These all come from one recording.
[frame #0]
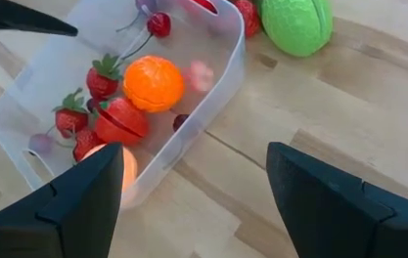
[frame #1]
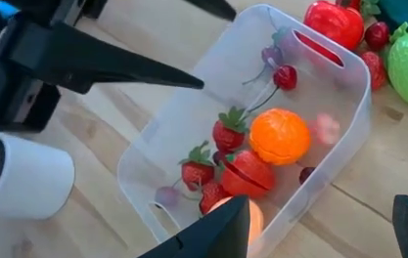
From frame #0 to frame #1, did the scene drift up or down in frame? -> down
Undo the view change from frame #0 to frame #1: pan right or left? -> right
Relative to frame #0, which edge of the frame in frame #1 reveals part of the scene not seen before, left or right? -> left
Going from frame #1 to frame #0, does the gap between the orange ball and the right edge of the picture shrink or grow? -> grow
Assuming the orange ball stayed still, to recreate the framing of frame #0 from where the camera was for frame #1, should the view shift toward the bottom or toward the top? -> toward the bottom
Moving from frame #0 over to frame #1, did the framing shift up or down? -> up
